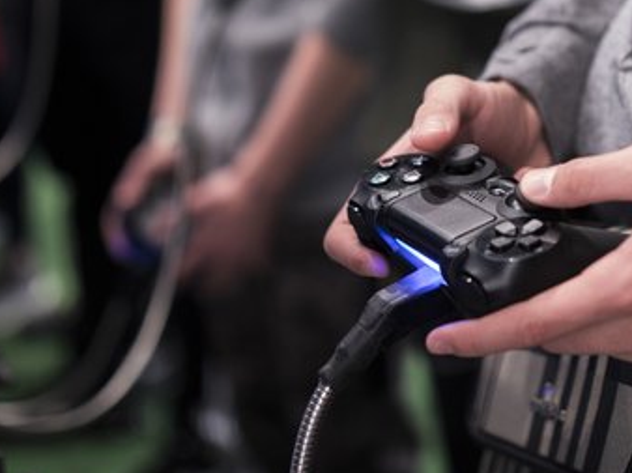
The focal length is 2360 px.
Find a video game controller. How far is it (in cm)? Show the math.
Pixel: (472, 227)
Opposite edges: (356, 189), (595, 260)
Size in pixels = √((595 − 356)² + (260 − 189)²) = 249 px
Real size ≈ 13.5 cm
Distance from the camera = focal length × real size ÷ size in pixels = 2360 × 13.5 ÷ 249 = 128.0 cm
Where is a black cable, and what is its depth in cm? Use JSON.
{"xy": [331, 378], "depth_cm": 132.0}
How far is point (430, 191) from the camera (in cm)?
131.3
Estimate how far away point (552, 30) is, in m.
1.54
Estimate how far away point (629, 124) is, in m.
1.45
